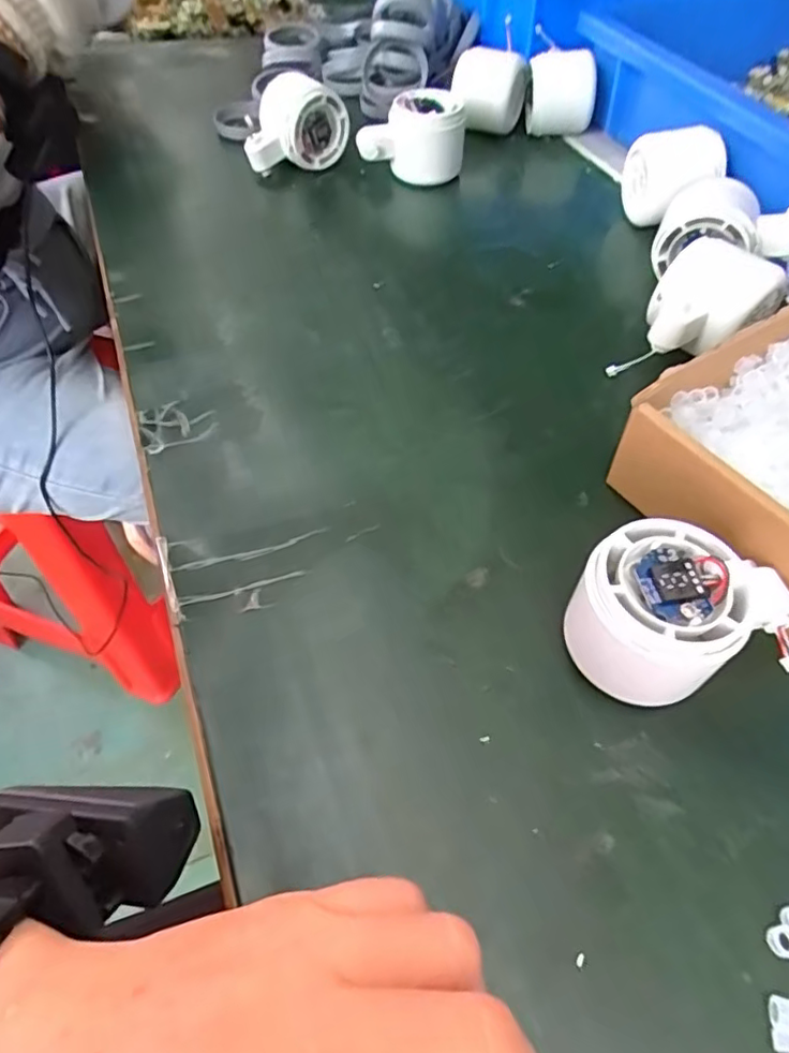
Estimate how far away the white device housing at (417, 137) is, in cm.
51.2
